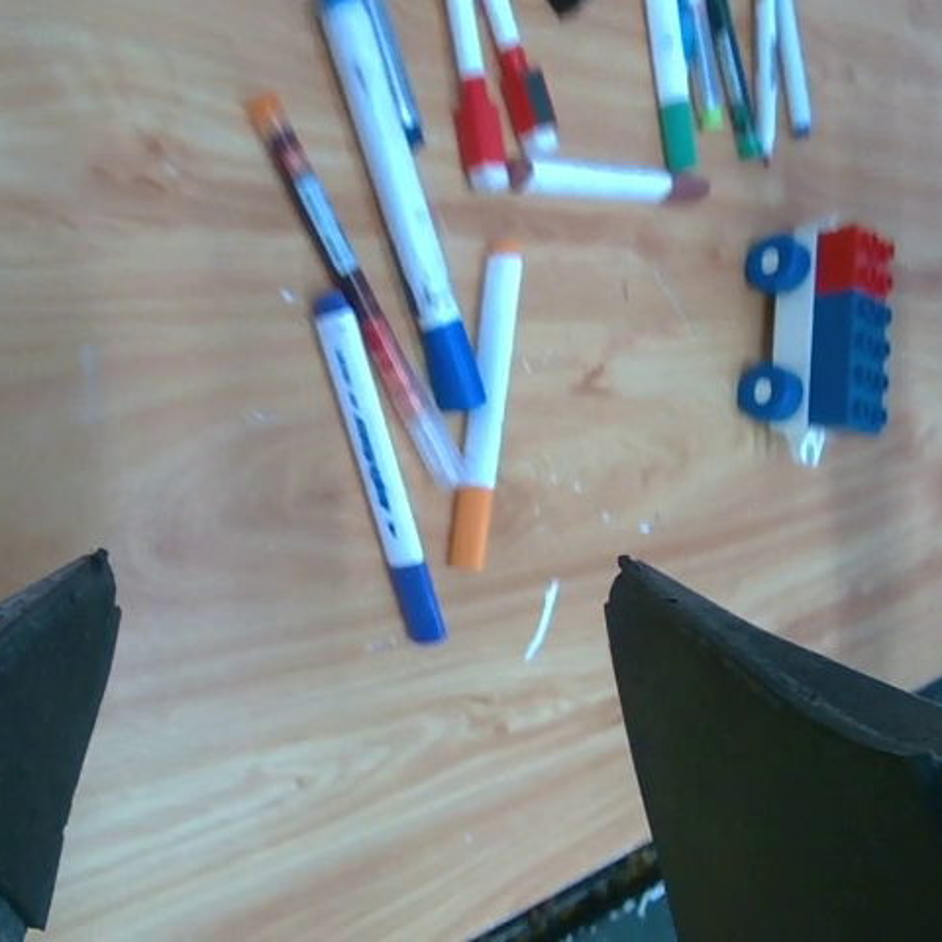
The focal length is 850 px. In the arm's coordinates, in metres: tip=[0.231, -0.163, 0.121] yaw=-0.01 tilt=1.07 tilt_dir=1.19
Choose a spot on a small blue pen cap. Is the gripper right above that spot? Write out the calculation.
Small blue pen cap: at (450, 362)
Going straight down, the gripper lands at: (143, 558)
Error right in the picture ≈ 0.102 m
Error up in the picture ≈ 0.068 m
Picture right, in the arm's axes = (cos(yaw), sin(yaw)) = (cos(-0.01), sin(-0.01)) = (1.000, -0.010)
Picture up, in the arm's axes = (-sin(yaw), cos(yaw)) = (0.010, 1.000)
Move = error right × picture right + error up × picture up = 0.102 × (1.000, -0.010) + 0.068 × (0.010, 1.000) = (0.103, 0.067) m
New position = tip + move = (0.231, -0.163) + (0.103, 0.067) = (0.334, -0.096) m
Length of the move = √(0.103² + 0.067²) = 0.123 m
Lined up (within 0.02 m)? 0.123 ≥ 0.02, so no
